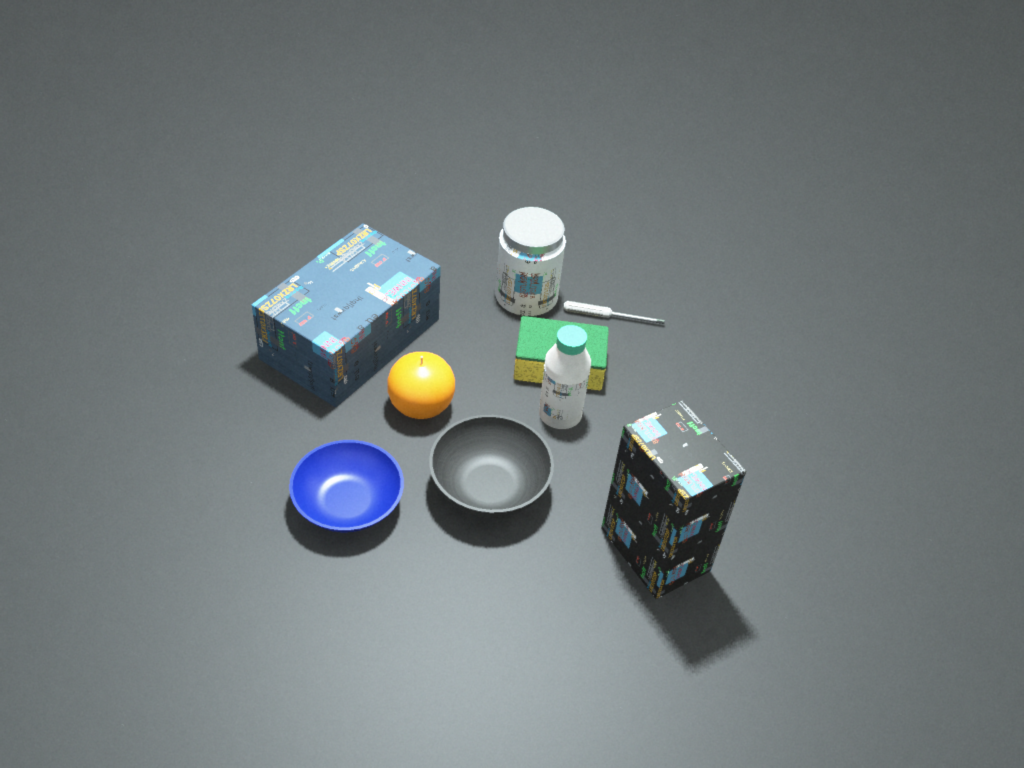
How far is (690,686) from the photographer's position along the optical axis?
1.015m

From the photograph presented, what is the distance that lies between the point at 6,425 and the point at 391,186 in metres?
0.565

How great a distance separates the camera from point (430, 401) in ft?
3.827

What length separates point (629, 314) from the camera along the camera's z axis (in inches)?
52.29

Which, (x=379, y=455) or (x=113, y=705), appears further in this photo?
(x=379, y=455)

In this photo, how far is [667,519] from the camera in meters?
0.999

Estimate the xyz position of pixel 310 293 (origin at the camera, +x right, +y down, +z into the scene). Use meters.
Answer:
(-0.215, -0.097, 1.205)

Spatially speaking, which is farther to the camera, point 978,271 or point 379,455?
point 978,271

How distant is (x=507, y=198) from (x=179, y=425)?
0.534 metres

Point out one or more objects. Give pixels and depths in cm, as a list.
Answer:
- bowl [346,485]: 113.6 cm

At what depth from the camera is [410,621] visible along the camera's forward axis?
1.040 meters

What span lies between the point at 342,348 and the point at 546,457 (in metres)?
0.237

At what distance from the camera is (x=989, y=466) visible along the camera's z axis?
1.218 metres

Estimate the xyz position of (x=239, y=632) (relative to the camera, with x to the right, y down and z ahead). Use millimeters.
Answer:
(-246, 224, 1021)

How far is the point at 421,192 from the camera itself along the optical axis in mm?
1470

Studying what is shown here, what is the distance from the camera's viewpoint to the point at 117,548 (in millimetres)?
1072

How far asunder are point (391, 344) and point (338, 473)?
173mm

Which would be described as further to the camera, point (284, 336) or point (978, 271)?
point (978, 271)
